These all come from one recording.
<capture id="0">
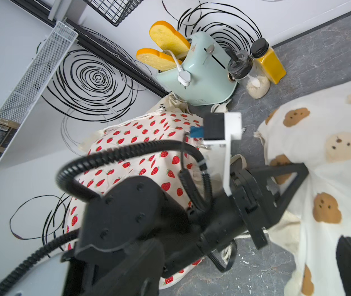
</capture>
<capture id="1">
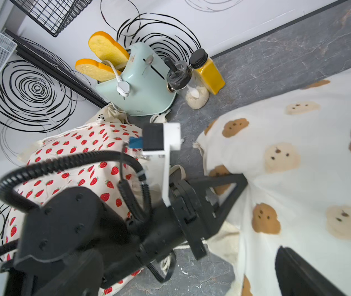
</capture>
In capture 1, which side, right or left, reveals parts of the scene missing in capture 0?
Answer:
right
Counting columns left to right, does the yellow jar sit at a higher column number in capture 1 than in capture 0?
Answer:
no
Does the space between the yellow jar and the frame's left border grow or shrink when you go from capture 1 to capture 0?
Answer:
grow
